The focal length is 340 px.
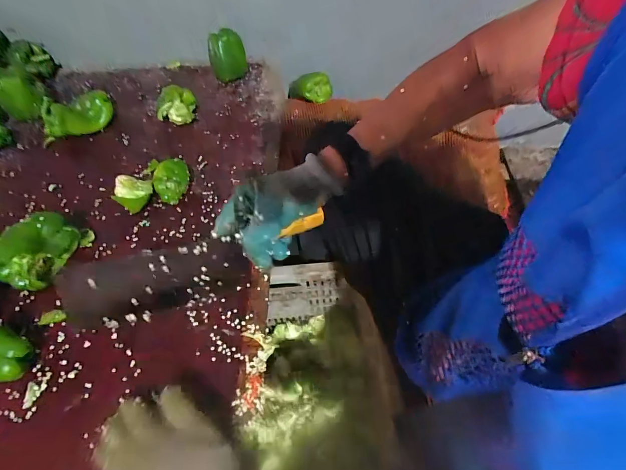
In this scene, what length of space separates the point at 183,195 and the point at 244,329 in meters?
0.26

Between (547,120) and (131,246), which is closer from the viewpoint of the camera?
(547,120)

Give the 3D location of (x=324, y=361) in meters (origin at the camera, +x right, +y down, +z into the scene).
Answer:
(0.024, 0.256, 0.683)

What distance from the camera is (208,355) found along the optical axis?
42.4cm

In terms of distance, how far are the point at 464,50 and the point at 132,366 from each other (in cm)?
51.6

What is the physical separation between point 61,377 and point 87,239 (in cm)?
20.4

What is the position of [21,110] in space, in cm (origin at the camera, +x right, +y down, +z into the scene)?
(-58.6, -25.1, 67.9)

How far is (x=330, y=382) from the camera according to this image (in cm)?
66.6

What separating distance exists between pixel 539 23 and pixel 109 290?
582 mm

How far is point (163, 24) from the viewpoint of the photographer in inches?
27.28

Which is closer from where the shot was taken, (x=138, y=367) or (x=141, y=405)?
(x=141, y=405)

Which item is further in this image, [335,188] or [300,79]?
[300,79]

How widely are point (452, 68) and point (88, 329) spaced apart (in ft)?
1.76

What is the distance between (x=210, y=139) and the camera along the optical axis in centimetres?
67.3

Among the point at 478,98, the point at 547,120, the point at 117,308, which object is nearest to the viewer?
the point at 478,98

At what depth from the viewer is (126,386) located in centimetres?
40.6

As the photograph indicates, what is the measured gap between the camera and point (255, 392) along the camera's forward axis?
396 mm

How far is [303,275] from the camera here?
0.59 meters

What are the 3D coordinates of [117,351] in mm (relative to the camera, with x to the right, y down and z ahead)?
(-249, 148, 430)

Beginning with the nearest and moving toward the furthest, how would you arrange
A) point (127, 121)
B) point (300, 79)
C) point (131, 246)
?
1. point (131, 246)
2. point (127, 121)
3. point (300, 79)

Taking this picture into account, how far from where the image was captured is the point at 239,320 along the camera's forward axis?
0.45 meters

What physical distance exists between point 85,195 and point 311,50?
23.84 inches

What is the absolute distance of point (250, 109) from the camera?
692mm
